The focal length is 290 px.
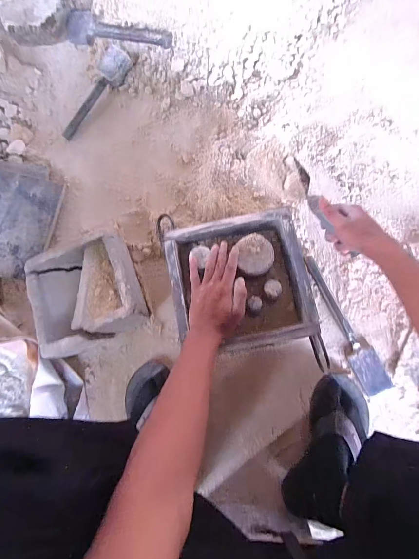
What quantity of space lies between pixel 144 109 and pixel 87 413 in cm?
73.3

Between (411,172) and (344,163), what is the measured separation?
5.99 inches

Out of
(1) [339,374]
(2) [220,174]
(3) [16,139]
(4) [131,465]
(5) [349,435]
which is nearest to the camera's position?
(4) [131,465]

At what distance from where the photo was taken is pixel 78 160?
2.393 ft

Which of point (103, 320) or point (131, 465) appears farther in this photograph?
point (103, 320)

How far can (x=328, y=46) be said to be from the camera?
0.73 metres

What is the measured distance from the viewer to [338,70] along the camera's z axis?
72.2cm

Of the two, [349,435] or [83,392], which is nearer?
[349,435]

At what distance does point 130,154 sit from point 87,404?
59.2 centimetres

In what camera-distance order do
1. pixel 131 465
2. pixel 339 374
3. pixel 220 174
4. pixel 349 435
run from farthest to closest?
pixel 220 174
pixel 339 374
pixel 349 435
pixel 131 465

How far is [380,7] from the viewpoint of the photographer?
0.73m

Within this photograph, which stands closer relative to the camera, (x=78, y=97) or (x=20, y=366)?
(x=20, y=366)

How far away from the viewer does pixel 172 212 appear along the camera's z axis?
68.1 cm

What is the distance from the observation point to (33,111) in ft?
2.50

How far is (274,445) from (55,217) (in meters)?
0.70

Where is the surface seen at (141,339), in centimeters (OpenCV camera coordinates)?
(-14.8, 12.9, 62.4)

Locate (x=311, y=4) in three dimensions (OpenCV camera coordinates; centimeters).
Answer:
(25.0, -67.4, 70.8)

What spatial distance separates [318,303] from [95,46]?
0.87 meters

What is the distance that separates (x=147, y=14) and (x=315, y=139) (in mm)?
517

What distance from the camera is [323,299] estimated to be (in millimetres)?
610

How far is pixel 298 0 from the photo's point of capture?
0.70 meters

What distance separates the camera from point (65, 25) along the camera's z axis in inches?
30.76

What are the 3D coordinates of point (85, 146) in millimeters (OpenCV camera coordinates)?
(-318, -342, 741)
